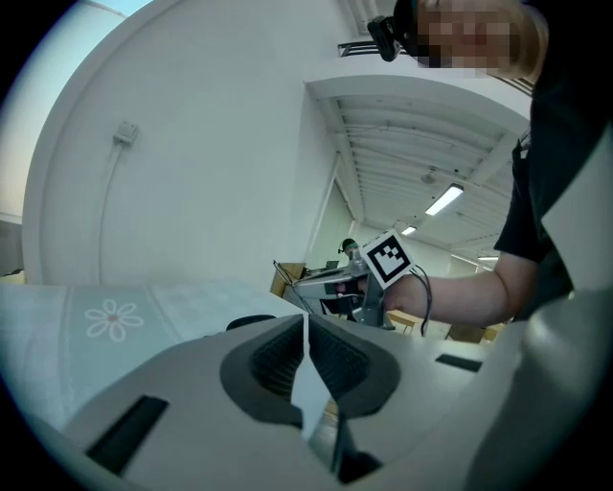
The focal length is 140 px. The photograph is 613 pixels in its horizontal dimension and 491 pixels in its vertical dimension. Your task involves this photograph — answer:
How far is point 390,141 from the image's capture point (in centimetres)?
153.4

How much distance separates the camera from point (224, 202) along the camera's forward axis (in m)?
0.746

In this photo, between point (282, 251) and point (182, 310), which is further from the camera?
point (282, 251)

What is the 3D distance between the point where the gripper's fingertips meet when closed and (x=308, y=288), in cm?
12.8

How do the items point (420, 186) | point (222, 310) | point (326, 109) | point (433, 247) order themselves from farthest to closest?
1. point (433, 247)
2. point (420, 186)
3. point (326, 109)
4. point (222, 310)

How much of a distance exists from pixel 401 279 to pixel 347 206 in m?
3.716

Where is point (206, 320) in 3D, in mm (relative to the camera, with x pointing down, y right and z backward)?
(213, -279, -330)

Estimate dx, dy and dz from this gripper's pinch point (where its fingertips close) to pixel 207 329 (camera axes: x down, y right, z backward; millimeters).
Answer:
(167, -264, -191)

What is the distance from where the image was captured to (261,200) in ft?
3.227

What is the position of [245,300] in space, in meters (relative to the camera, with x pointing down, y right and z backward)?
(0.217, -0.233, -0.514)

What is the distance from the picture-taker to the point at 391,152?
1.723 m

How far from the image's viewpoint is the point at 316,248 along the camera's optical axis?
267.4 centimetres

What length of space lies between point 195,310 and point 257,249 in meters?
0.756

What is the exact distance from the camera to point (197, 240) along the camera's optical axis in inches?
26.35

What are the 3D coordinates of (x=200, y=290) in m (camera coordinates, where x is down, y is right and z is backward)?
(0.171, -0.394, -0.459)

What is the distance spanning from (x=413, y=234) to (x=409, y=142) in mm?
3017

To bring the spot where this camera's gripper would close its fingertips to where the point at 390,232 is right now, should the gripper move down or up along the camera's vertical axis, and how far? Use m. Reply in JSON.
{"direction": "up", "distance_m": 0.070}

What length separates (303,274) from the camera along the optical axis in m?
1.718

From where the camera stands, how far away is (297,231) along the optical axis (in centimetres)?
153.2

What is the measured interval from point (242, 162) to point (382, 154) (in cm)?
204.9

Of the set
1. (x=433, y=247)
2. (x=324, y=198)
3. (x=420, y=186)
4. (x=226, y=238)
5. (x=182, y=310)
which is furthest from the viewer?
(x=433, y=247)

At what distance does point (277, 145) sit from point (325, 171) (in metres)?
0.898

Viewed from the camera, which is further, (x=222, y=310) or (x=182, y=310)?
(x=222, y=310)

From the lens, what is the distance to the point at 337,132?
1.438 m

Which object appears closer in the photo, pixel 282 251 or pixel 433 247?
pixel 282 251

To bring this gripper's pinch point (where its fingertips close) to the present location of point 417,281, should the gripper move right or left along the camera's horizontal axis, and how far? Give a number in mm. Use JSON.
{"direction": "right", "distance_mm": 166}

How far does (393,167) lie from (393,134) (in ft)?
2.248
